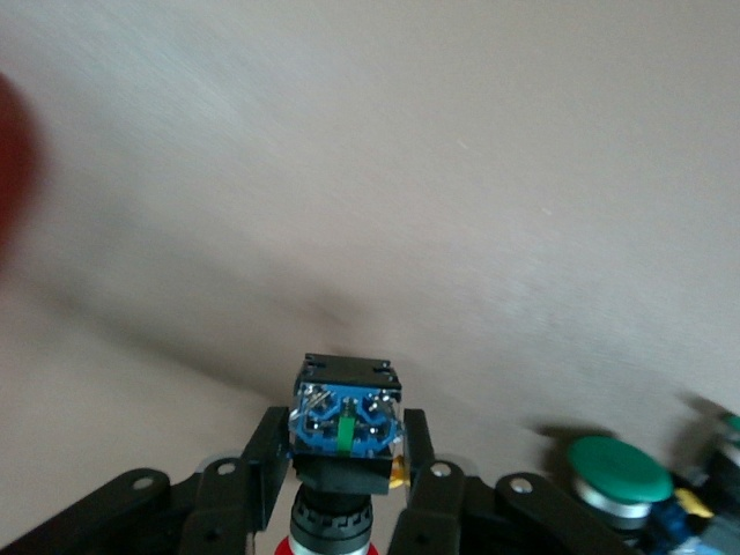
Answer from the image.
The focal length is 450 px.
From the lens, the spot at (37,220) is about 17.8 centimetres away.
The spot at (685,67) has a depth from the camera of 18.0 centimetres.
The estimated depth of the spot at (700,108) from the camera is 18.3 centimetres.
